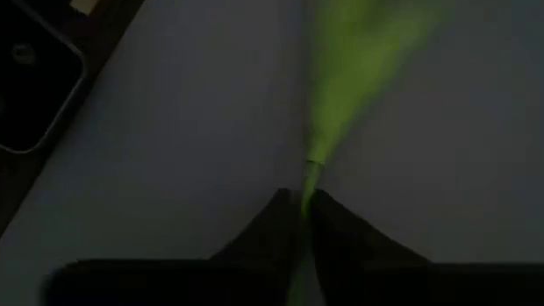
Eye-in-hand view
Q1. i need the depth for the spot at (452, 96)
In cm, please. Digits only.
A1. 10.5

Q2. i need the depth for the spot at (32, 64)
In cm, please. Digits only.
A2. 9.8

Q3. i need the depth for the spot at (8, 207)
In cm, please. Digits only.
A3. 9.7

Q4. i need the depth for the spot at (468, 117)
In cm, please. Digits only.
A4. 10.3

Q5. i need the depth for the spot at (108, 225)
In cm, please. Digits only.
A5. 9.4

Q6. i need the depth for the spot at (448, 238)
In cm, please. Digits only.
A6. 9.2

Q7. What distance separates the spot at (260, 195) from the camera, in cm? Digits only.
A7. 9.4

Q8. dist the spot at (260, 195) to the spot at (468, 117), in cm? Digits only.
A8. 8.1

